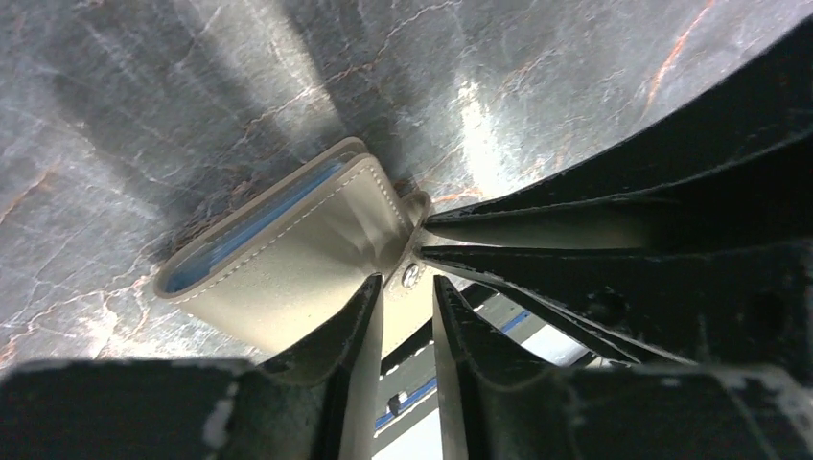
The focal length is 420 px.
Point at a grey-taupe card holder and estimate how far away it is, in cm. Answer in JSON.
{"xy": [267, 275], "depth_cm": 12.8}
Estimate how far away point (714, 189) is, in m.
0.08
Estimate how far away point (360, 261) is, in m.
0.15
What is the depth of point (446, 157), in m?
0.17
